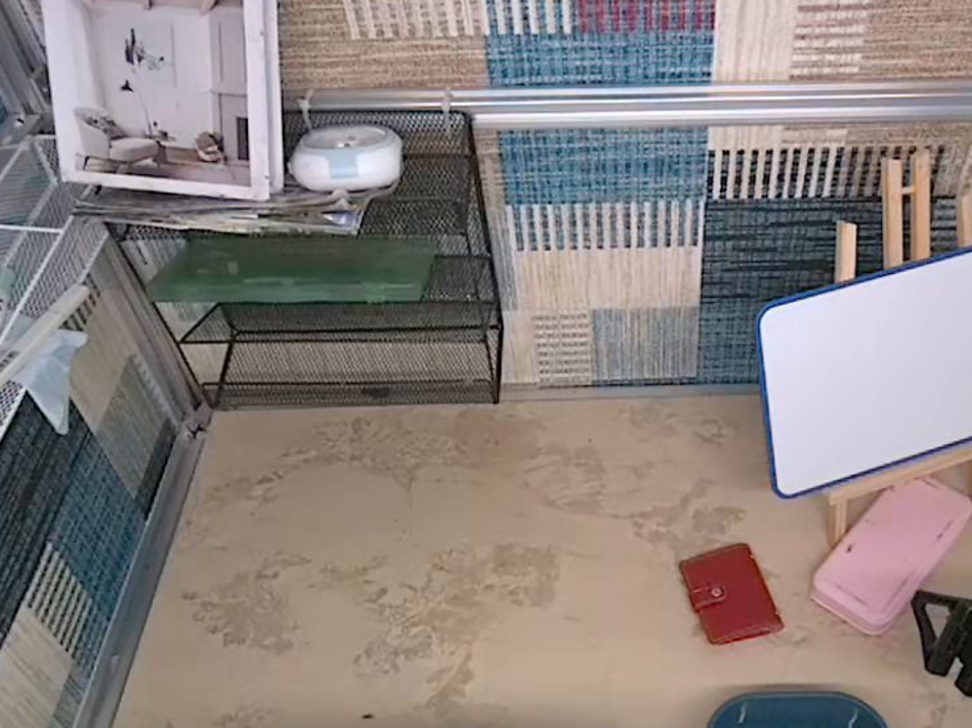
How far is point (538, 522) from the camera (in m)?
1.134
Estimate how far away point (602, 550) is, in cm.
109.4
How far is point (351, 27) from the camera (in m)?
0.910
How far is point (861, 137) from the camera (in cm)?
101.9
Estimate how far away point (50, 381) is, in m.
0.790
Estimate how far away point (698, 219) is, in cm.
109.4
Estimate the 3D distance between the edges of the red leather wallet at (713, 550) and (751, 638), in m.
0.104
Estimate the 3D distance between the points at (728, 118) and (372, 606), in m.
0.621
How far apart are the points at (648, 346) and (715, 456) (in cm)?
16.7
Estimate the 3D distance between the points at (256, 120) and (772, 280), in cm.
58.1
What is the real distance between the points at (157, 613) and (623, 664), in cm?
49.5
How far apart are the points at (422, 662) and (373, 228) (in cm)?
42.4
